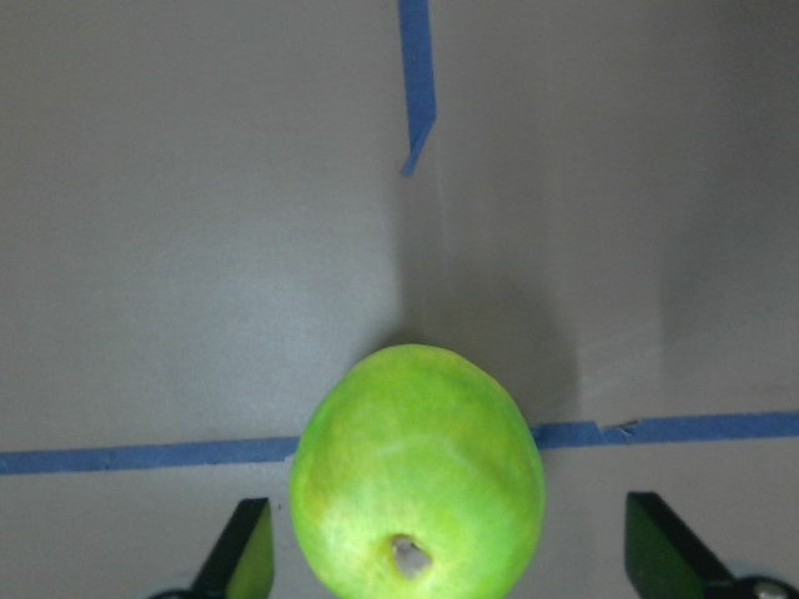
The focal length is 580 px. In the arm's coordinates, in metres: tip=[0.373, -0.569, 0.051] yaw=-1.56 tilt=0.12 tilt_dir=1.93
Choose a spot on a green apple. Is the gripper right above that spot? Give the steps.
Green apple: at (417, 492)
Going straight down, the gripper lands at: (446, 512)
Gap right in the picture: about -0.007 m
Gap up in the picture: about 0.007 m
Picture right, in the arm's axes = (cos(yaw), sin(yaw)) = (cos(-1.56), sin(-1.56)) = (0.011, -1.000)
Picture up, in the arm's axes = (-sin(yaw), cos(yaw)) = (1.000, 0.011)
Move = gap right * picture right + gap up * picture up = -0.007 * (0.011, -1.000) + 0.007 * (1.000, 0.011) = (0.007, 0.007) m
New position = tip + move = (0.373, -0.569) + (0.007, 0.007) = (0.380, -0.562) m
Distance to move = sqrt(0.007^2 + 0.007^2) = 0.010 m
Lined up (within 0.02 m)? 0.010 < 0.02, so yes
